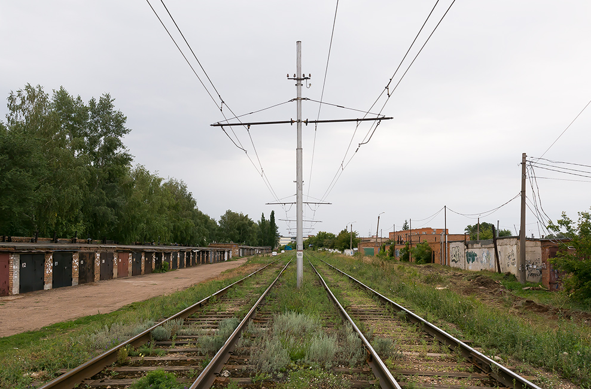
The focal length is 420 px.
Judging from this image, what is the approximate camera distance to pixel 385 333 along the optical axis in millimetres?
10375

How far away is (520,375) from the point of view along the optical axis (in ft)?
23.3

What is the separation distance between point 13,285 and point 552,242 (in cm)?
2806

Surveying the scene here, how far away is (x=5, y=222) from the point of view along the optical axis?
33.7 meters

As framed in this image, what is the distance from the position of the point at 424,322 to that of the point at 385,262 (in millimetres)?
32255

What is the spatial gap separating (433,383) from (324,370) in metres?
1.73

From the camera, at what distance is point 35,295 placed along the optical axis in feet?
68.4

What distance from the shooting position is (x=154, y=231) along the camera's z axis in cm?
5977

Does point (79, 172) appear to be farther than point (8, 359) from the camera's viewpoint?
Yes

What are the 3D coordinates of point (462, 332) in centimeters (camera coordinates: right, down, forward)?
(415, 344, 1063)

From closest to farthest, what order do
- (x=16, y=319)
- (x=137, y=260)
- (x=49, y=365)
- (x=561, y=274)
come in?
(x=49, y=365)
(x=16, y=319)
(x=561, y=274)
(x=137, y=260)

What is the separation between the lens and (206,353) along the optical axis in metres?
7.88

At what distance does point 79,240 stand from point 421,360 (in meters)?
41.6

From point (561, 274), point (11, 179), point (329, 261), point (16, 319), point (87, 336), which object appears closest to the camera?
point (87, 336)

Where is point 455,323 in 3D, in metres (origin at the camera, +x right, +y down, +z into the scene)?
(4.45, 3.59, 11.86)

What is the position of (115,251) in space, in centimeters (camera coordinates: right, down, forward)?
(-1386, 439, 3237)

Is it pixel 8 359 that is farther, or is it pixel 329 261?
pixel 329 261

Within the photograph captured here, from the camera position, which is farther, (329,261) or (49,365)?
(329,261)

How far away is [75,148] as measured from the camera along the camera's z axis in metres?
44.7

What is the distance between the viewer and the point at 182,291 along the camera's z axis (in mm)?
21056

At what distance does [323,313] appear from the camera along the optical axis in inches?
502

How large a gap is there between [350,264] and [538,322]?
29129 mm

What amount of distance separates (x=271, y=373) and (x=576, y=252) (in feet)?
52.0
